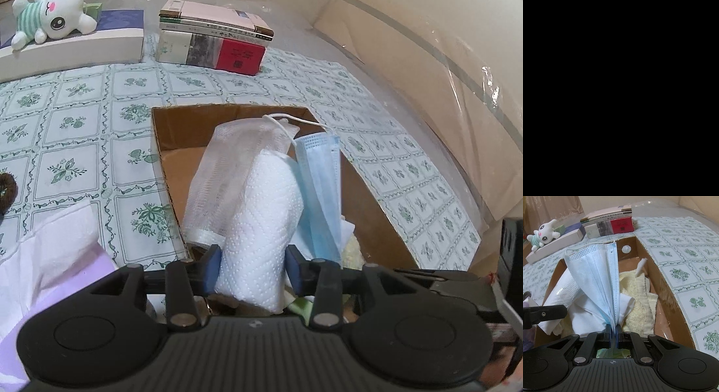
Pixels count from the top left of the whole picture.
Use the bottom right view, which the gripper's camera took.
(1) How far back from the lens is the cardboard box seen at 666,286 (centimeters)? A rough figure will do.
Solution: The depth is 16 cm.
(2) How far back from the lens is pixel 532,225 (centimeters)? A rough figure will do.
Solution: The depth is 140 cm.
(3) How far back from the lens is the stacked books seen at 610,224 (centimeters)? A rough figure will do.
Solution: The depth is 43 cm.
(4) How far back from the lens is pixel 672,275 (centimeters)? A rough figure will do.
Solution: The depth is 25 cm.
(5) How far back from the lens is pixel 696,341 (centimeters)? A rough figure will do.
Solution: The depth is 15 cm.
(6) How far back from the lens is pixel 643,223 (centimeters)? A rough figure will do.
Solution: The depth is 49 cm.
